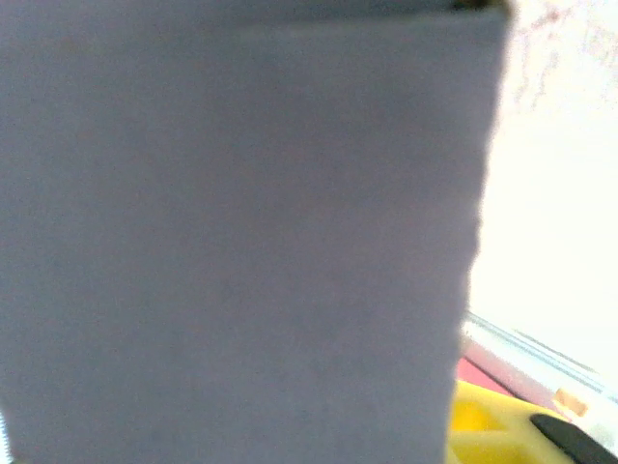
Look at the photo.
The estimated depth of pixel (587, 105) from the camera is 10 centimeters.
In this image, the depth of pixel (608, 262) is roughly 16 centimeters.
Looking at pixel (595, 75) and pixel (562, 269), the one further back is pixel (562, 269).
From the lens, pixel (499, 203) is about 18 centimeters away.
In terms of distance to the camera, between pixel (559, 249) and pixel (517, 306) the larger belongs to pixel (517, 306).
Taking depth into account, pixel (587, 105) and pixel (499, 203) are 8 centimeters apart.
